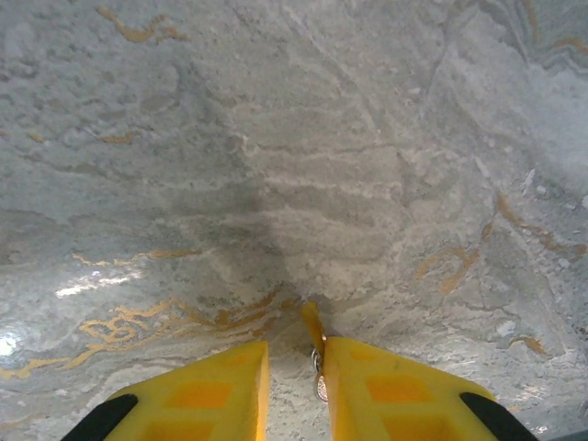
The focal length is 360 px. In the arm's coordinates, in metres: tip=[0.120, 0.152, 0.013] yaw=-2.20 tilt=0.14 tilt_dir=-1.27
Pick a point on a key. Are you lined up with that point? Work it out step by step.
Key: pixel (320, 375)
Where the gripper would land: (297, 344)
Error right in the image ≈ 0.006 m
Error up in the image ≈ -0.012 m
Image right, in the arm's axes = (cos(yaw), sin(yaw)) = (cos(-2.20), sin(-2.20)) = (-0.589, -0.808)
Image up, in the arm's axes = (-sin(yaw), cos(yaw)) = (0.808, -0.589)
Move = error right × image right + error up × image up = 0.006 × (-0.589, -0.808) + (-0.012) × (0.808, -0.589) = (-0.013, 0.002) m
New position = tip + move = (0.120, 0.152) + (-0.013, 0.002) = (0.107, 0.154) m
Distance to move = √((-0.013)² + 0.002²) = 0.013 m
Lined up (within 0.02 m)? 0.013 < 0.02, so yes
